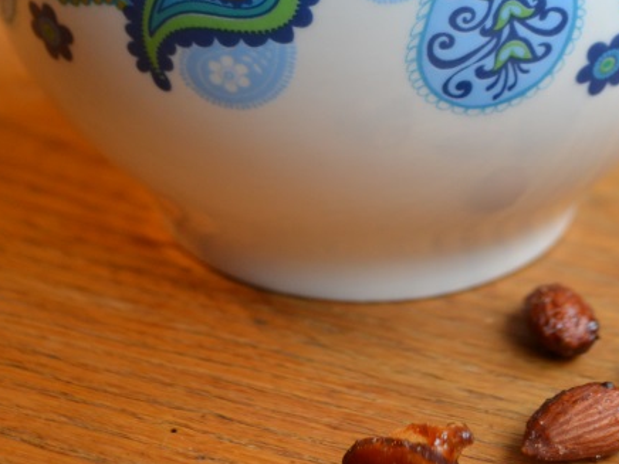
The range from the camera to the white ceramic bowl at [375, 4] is 34.2 centimeters.
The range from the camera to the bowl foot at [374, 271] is 38.6 centimeters.
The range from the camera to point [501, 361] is 36.7 centimeters.
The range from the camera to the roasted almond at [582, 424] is 33.6 centimeters.
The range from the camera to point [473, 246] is 39.0 centimeters.
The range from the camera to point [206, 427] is 34.4 centimeters.
